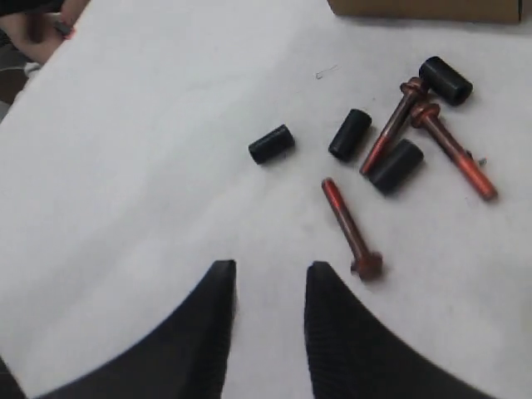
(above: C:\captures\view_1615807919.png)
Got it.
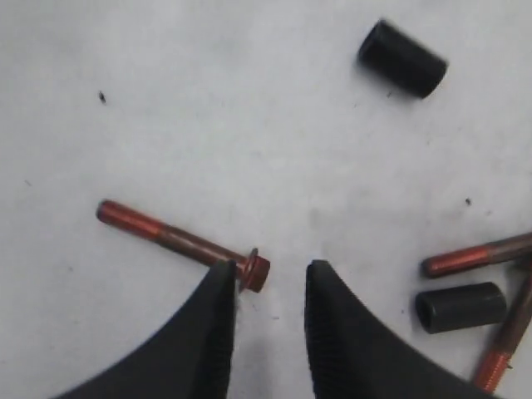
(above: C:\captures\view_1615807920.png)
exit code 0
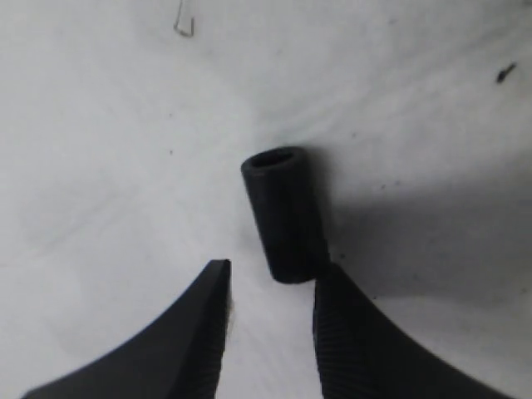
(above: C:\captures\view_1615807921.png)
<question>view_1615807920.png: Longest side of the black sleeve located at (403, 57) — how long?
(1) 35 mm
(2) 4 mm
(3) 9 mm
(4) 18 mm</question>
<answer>1</answer>
